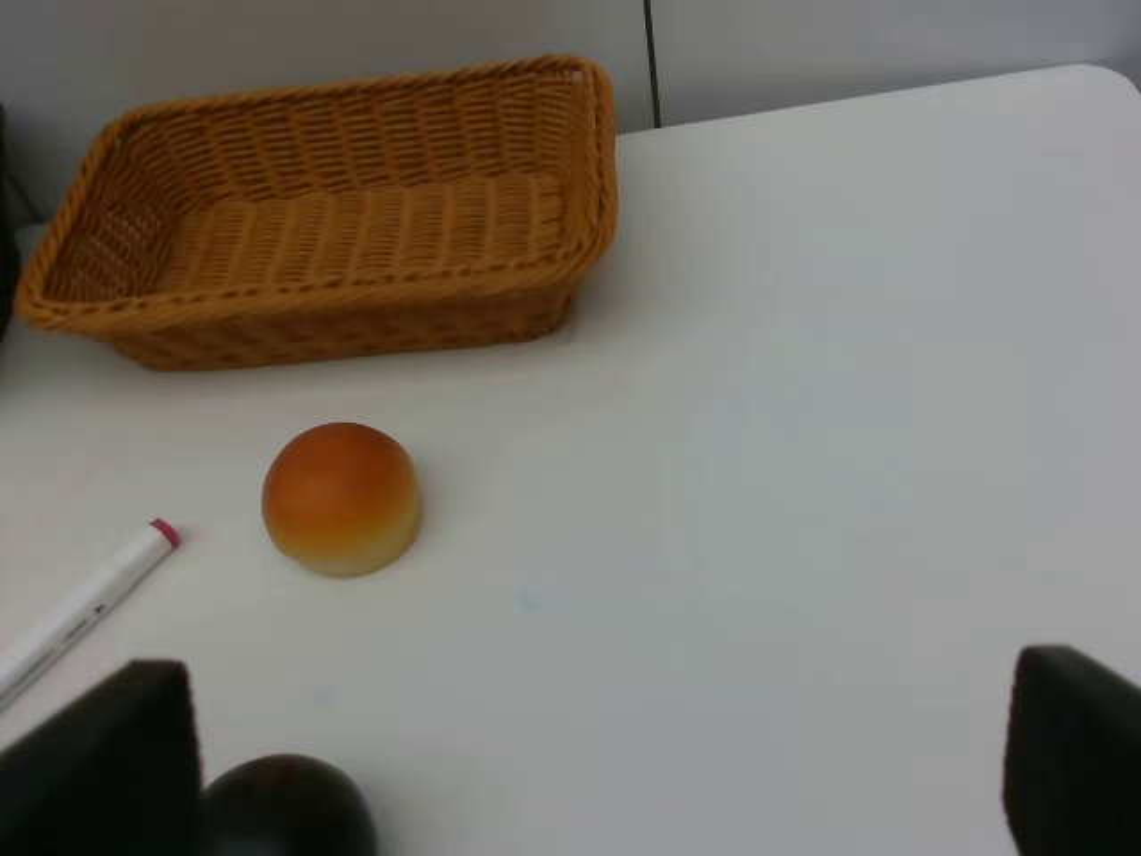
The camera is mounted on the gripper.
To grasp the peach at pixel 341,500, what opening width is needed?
0.066 m.
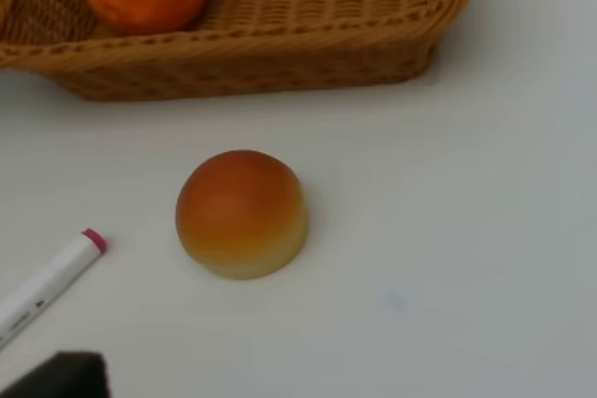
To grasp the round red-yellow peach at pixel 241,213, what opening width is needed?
0.066 m.
